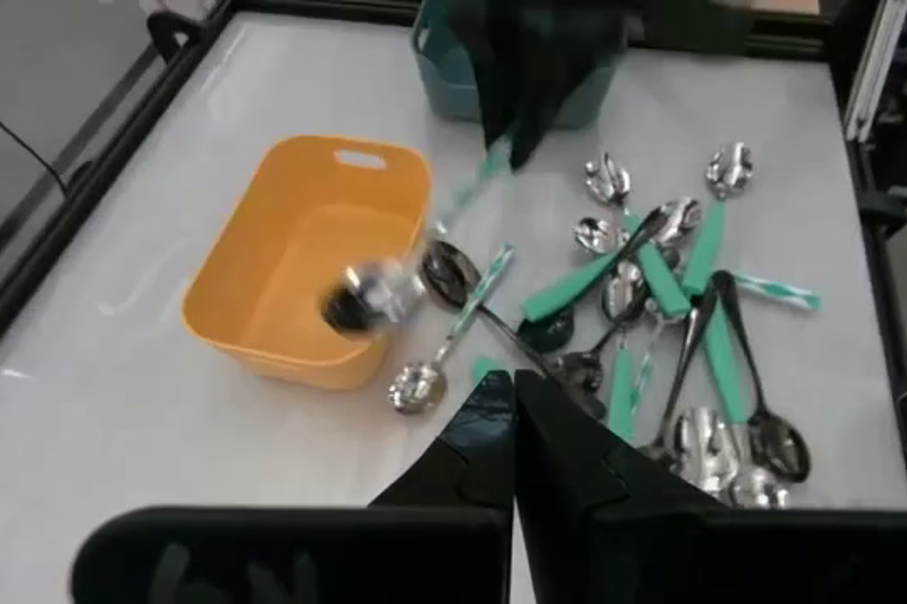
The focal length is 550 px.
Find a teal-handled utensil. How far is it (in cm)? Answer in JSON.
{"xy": [729, 168], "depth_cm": 50.7}
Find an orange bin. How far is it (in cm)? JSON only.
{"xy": [331, 210], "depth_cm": 51.7}
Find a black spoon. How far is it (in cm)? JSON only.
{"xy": [778, 445], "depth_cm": 37.1}
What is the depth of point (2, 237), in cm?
167.2
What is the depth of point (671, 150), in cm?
54.4
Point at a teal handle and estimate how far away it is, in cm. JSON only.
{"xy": [714, 338], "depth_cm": 42.4}
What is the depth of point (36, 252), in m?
0.50
